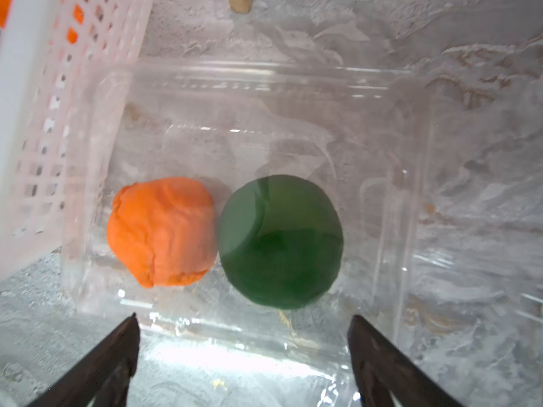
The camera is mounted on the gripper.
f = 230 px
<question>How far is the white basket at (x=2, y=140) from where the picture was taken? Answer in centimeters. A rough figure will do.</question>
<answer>8 cm.</answer>
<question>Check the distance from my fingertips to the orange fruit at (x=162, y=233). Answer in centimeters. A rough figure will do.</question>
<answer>7 cm.</answer>
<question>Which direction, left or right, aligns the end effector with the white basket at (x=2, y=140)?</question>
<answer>Left.</answer>
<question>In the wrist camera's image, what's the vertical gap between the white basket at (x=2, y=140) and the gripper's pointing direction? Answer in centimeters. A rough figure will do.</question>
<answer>Up by 7 cm.</answer>
